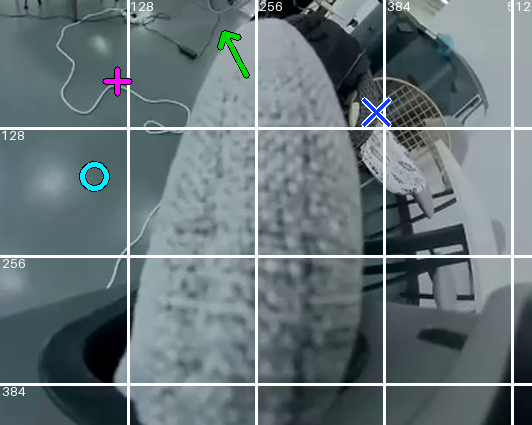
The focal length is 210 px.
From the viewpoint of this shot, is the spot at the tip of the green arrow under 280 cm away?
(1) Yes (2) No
1
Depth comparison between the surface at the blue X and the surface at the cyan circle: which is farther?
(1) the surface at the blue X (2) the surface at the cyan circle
1
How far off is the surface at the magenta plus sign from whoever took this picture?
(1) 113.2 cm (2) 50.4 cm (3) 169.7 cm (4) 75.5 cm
4
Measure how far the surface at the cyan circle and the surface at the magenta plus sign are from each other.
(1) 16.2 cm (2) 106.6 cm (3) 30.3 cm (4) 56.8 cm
4
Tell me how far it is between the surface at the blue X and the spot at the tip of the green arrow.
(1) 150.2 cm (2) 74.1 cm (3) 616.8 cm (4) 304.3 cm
1
